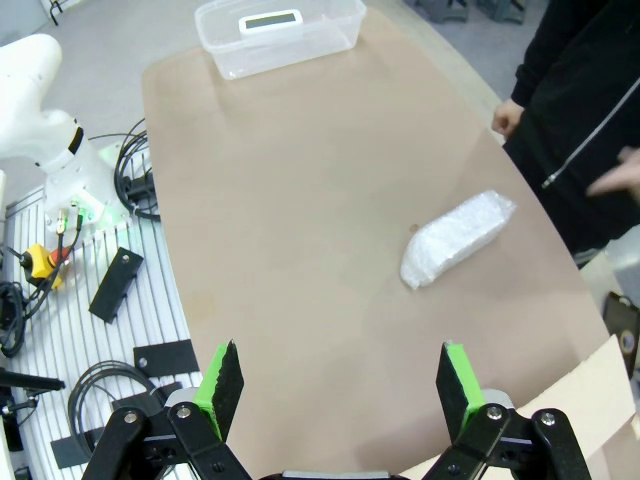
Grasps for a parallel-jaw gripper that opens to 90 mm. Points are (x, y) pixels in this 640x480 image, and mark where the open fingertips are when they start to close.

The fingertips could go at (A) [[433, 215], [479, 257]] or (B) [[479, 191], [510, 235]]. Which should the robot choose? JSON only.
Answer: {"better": "A", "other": "off_balance"}

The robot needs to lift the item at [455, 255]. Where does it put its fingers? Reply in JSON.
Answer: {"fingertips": [[445, 211], [476, 256]]}

